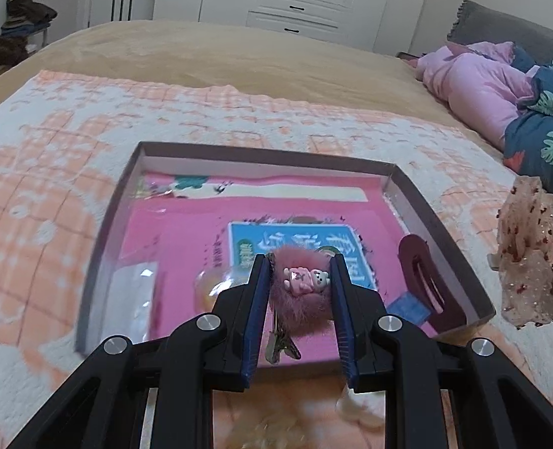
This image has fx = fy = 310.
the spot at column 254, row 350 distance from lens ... 3.1 inches.
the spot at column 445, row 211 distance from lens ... 14.1 inches.
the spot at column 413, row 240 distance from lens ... 10.8 inches.
